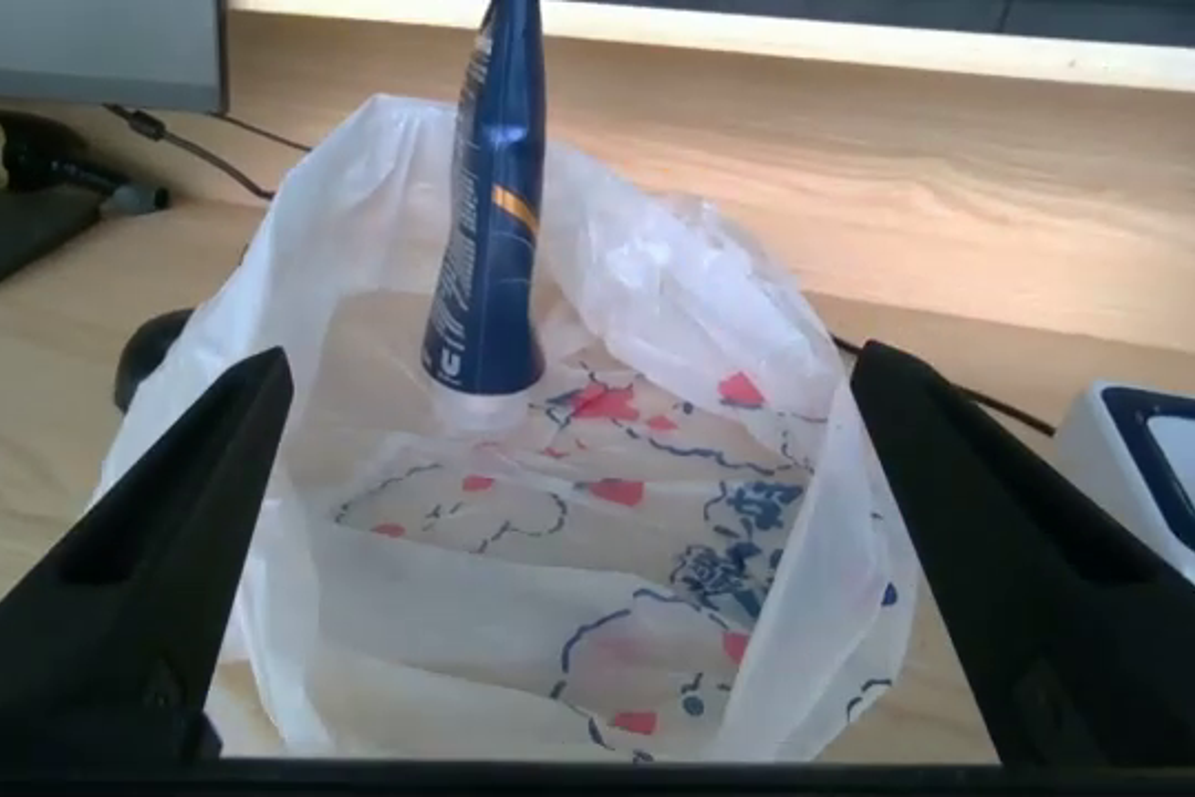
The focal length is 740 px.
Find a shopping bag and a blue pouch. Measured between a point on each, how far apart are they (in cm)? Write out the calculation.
Shopping bag: pixel (572, 552), depth ≈ 27.3 cm
Blue pouch: pixel (490, 211), depth ≈ 27.2 cm
Difference in the image plane ≈ 13.0 cm
Depth difference = 27.3 − 27.2 = 0.1 cm
Straight-line distance = √(difference in the image plane² + depth difference²) = √(13.0² + 0.1²) = 13.0 cm
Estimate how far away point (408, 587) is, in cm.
24.5
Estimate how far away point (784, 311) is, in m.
0.354
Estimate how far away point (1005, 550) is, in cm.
8.4
